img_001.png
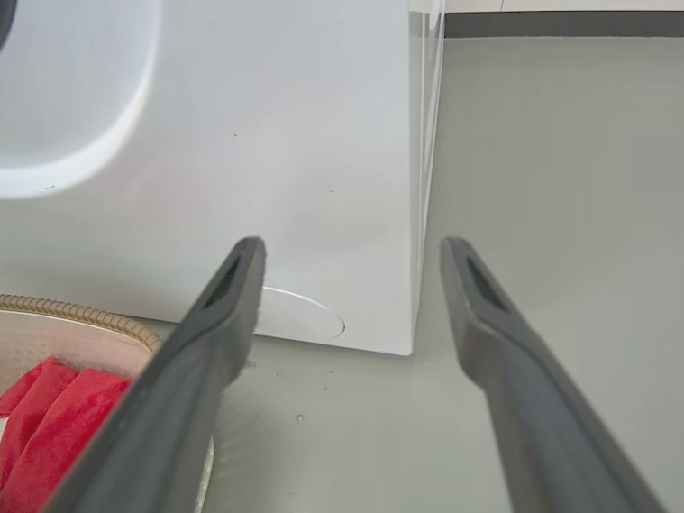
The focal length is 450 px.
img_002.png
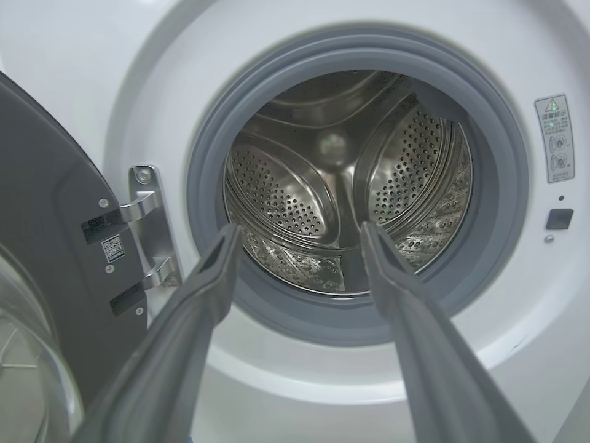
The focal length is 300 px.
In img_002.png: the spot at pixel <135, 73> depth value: 25.5 cm
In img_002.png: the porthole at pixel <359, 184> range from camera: 68.9 cm
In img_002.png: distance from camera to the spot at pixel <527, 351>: 34.0 cm
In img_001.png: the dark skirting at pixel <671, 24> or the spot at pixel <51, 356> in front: the spot at pixel <51, 356>
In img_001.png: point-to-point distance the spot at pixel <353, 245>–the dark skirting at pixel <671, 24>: 71.9 cm
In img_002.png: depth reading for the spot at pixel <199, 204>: 31.5 cm
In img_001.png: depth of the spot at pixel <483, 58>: 70.4 cm
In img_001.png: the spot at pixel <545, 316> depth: 45.1 cm
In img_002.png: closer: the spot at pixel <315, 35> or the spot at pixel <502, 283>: the spot at pixel <315, 35>
